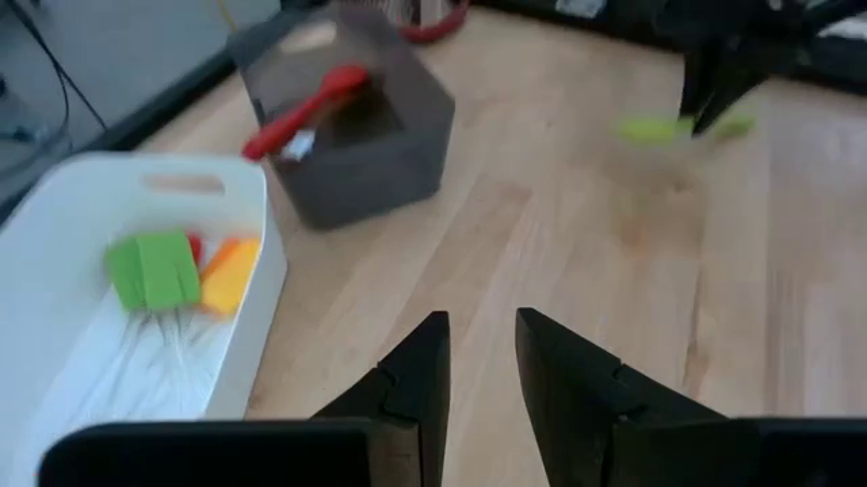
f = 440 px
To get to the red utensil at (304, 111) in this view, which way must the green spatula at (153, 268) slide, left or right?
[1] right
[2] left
1
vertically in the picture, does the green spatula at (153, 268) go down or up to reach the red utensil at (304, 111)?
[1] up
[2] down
1
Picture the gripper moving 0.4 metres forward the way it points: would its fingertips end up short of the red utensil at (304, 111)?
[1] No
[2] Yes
1
